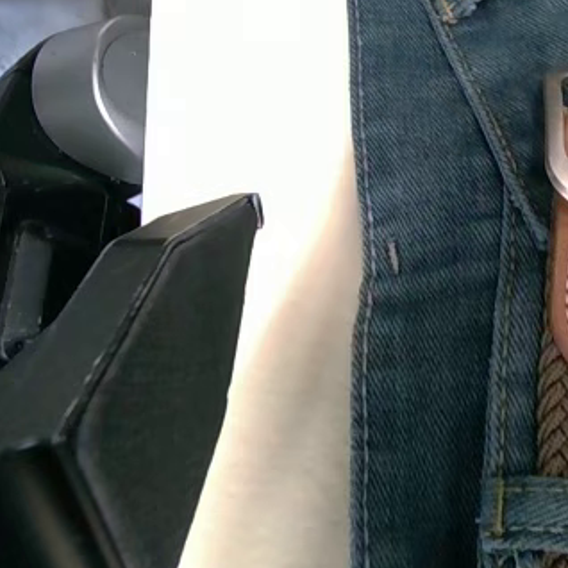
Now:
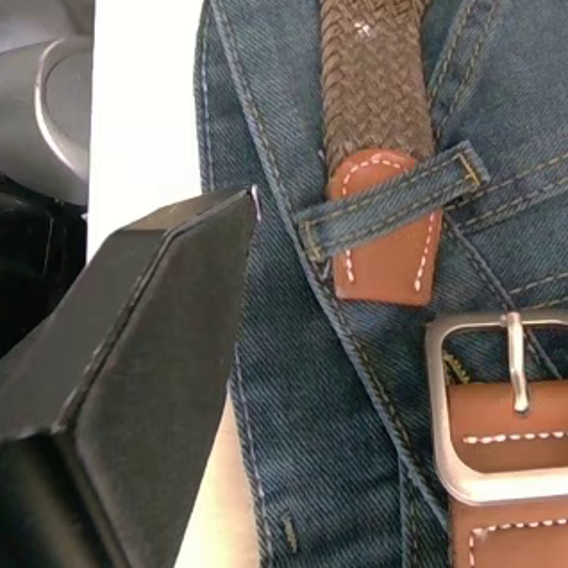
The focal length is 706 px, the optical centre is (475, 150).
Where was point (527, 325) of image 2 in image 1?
out of view
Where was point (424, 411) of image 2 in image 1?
[535, 144]
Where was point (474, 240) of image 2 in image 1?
out of view
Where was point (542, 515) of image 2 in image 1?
out of view
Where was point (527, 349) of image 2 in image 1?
out of view
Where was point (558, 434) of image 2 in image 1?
out of view
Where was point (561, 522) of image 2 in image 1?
out of view
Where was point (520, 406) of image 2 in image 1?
out of view
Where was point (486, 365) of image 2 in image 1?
out of view
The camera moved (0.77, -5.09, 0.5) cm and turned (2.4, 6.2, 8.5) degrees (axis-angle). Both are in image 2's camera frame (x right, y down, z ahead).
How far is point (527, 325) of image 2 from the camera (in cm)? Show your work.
In image 1: out of view, so can't triangulate
Depth ≈ 15.8 cm
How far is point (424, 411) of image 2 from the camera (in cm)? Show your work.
In image 1: (535, 144)
Lens distortion: small
With the camera's turn undone = (535, 144) rotated by (-2.4, -6.2, -8.5) degrees = (459, 170)
Shift in y = 170 − 411 = -241 px
Pixels from centre = 170 − 150 = 20 px
Depth = (focal length × move down − pixels from centre × move ahead) ÷ shift = (706 × (-5.09) − 20 × 0.5) ÷ (-241) = (-3593.54 − 10) ÷ (-241) = -3603.54 ÷ (-241) = 15.0 cm
